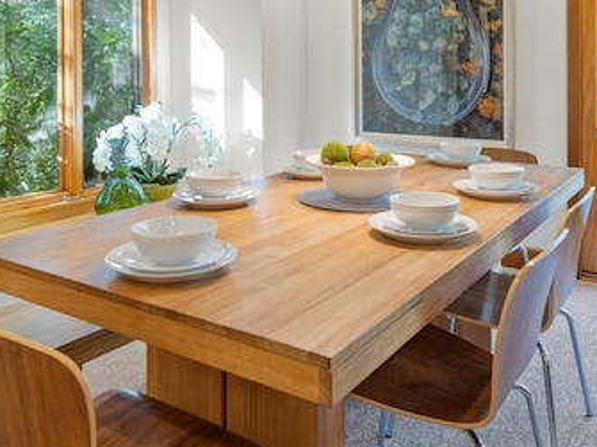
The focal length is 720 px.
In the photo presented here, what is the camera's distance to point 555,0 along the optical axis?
402cm

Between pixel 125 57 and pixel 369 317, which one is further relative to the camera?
pixel 125 57

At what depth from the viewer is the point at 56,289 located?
143cm

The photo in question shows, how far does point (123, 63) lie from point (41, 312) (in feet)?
9.12

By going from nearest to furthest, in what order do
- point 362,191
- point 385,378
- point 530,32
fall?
point 385,378 → point 362,191 → point 530,32

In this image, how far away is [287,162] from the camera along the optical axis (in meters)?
4.80

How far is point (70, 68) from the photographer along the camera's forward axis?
4218 millimetres

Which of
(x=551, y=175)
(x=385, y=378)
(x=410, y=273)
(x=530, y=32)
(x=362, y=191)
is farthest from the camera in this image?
(x=530, y=32)

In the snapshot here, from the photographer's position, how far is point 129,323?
1.29 m

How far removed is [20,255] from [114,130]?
2591 millimetres

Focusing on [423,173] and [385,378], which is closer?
[385,378]

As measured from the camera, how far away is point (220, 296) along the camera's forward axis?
4.28 feet

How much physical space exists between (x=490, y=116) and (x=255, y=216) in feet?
8.72

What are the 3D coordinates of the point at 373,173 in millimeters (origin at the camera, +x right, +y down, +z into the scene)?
(211, -139, 2041)

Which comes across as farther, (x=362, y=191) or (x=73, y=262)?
(x=362, y=191)

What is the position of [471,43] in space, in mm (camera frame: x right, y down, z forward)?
(1015, -1053, 4286)

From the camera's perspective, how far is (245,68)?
4532mm

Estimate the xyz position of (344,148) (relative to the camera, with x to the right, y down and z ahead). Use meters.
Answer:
(0.14, -0.23, 2.26)

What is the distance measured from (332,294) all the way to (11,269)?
0.70 m

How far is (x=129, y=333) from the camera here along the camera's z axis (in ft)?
4.26

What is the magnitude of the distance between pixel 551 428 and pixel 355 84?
10.3 ft

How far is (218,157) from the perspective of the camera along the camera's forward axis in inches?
183

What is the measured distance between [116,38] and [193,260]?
11.4ft
